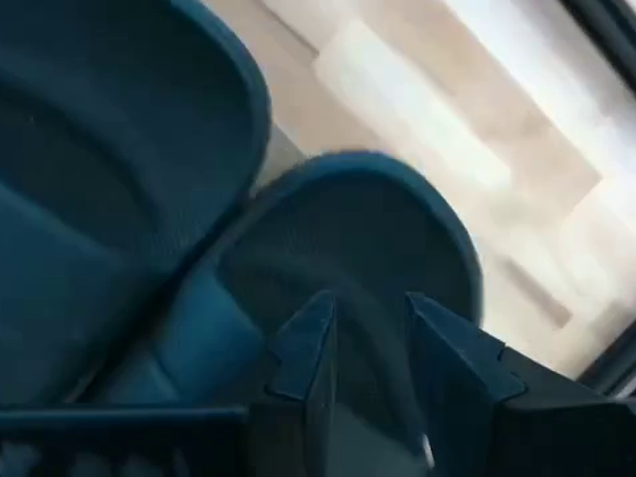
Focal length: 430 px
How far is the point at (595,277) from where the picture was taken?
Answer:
32.9 centimetres
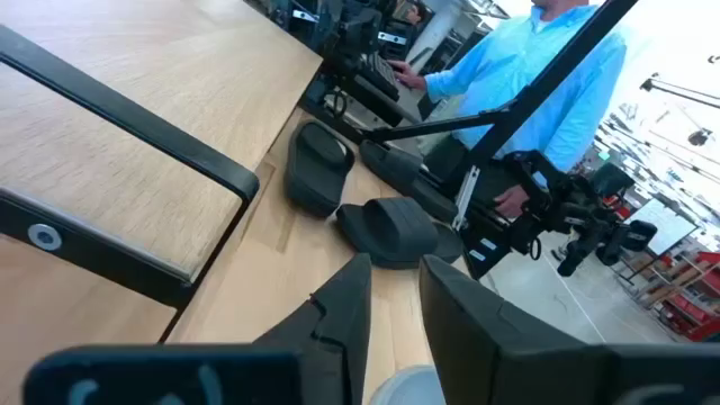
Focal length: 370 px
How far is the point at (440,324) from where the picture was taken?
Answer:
8.3 centimetres
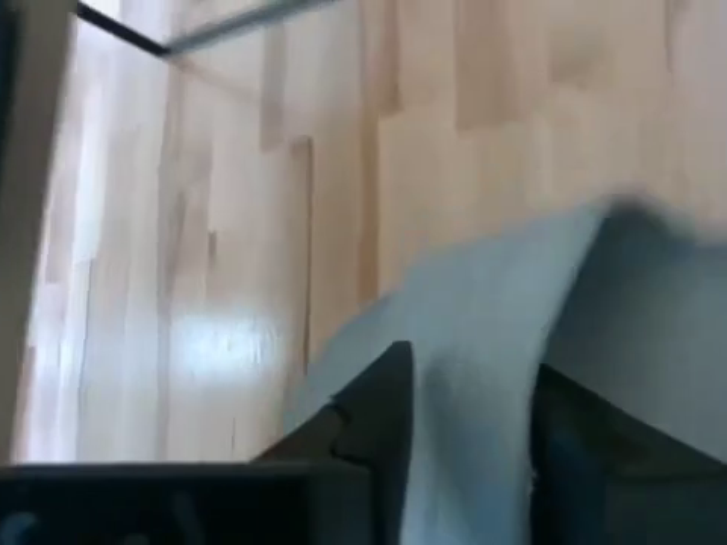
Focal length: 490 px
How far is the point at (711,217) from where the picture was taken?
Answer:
17.2 centimetres
